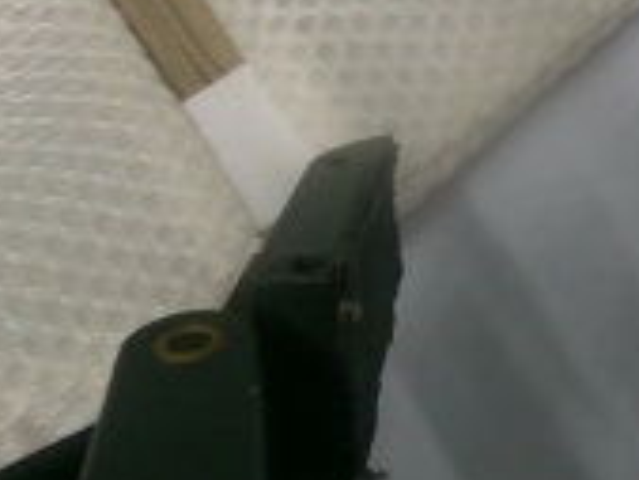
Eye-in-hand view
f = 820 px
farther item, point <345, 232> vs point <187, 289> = point <187, 289>
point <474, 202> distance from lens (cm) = 12.5
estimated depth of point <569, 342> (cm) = 11.9
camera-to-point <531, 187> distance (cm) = 12.4
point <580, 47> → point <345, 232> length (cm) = 6.6
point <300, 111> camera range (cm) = 12.8
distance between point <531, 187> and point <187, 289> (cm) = 5.2
